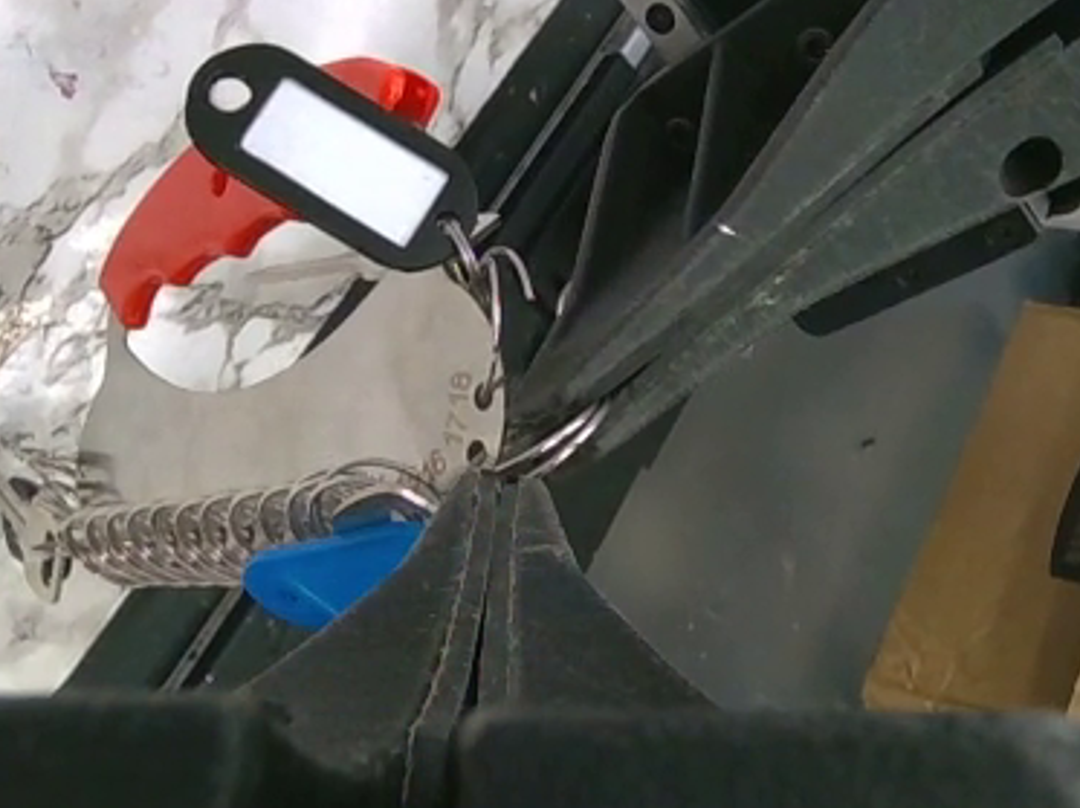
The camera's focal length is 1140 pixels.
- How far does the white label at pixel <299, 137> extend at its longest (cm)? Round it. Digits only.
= 3
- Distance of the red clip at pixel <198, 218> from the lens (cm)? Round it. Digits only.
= 24
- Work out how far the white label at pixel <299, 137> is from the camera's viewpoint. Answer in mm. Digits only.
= 182
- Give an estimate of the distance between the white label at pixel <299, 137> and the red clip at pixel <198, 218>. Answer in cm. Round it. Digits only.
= 7
